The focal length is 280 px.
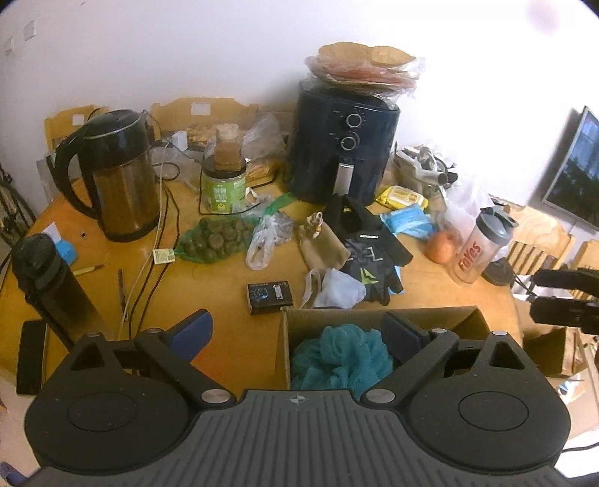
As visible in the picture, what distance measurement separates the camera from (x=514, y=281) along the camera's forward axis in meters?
0.710

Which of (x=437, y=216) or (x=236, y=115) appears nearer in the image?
(x=437, y=216)

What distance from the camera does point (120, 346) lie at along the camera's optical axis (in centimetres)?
7.5

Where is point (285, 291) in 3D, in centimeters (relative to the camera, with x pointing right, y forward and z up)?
(-1.9, 45.6, -7.0)

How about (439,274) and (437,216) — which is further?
(437,216)

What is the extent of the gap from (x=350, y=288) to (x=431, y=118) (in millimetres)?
745

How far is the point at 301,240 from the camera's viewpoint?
0.559 metres

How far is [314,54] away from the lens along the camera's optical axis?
717 millimetres

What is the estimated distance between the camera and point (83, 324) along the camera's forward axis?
284 mm

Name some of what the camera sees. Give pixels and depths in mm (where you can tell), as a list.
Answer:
- cardboard box [378,318]
- fluffy teal loofah [341,356]: 234 mm

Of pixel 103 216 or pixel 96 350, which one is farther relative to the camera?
pixel 103 216

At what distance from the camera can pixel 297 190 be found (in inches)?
26.06

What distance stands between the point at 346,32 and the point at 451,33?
36.0 cm

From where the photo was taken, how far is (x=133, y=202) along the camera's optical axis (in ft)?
1.571

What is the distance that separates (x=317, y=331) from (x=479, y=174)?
3.488 ft

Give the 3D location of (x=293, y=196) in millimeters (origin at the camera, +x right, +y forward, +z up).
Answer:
(-9, 675, 129)

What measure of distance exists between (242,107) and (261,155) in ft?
0.746

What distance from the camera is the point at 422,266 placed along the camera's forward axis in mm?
577
